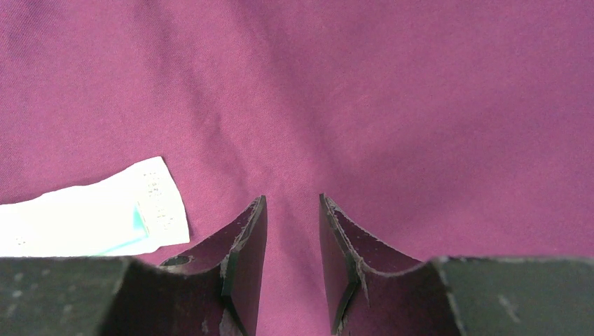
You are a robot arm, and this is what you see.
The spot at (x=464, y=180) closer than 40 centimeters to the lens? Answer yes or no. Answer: Yes
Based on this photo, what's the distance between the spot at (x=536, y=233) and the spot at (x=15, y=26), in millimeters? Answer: 361 millimeters
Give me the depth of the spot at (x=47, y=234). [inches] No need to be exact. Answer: 8 inches
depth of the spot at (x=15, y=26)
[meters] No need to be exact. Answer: 0.17 meters
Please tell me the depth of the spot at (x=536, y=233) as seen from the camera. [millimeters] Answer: 222 millimeters
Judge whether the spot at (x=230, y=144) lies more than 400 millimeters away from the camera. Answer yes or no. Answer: No
